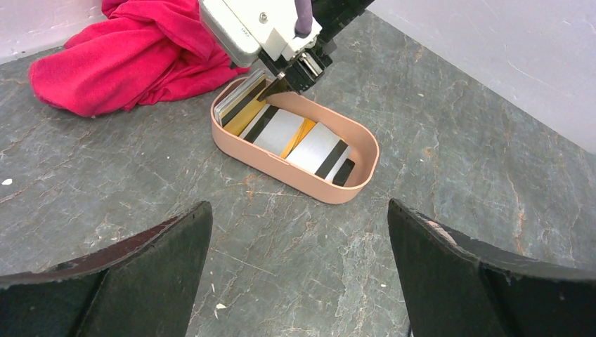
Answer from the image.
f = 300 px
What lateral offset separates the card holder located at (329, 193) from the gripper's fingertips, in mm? 31 to the right
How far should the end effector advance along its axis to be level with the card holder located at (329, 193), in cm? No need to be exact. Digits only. 10
